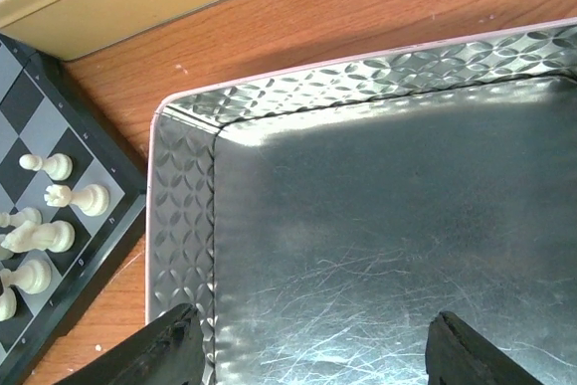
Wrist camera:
[INFO] TCP line-up move for the board located at column 45, row 118 (centimetres): 17.1 to the left; 0.2 up
[INFO] end effector approach distance the embossed silver tin located at column 340, row 201 (centimetres): 8.8
[INFO] the embossed silver tin located at column 340, row 201 left/right of gripper: right
[INFO] fingertips to the board located at column 45, row 118 along approach axis (centimetres): 16.2
